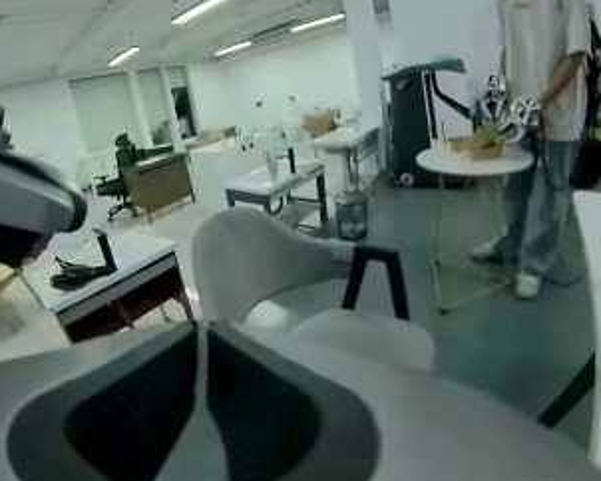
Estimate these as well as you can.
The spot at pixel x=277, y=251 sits 830 mm from the camera.
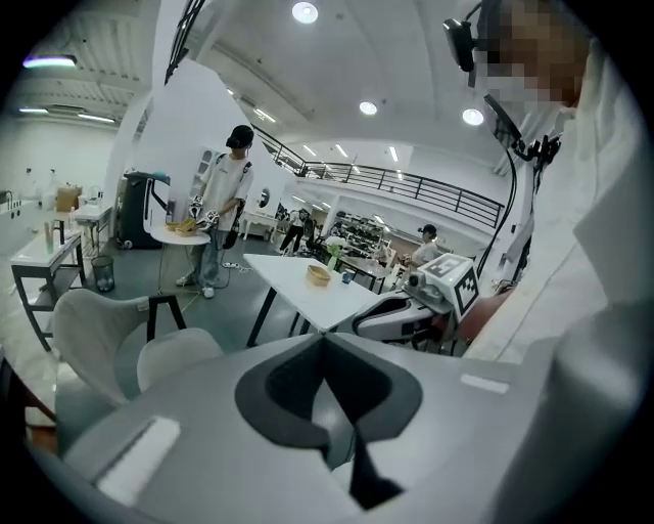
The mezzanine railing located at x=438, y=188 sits 3917 mm from the camera.
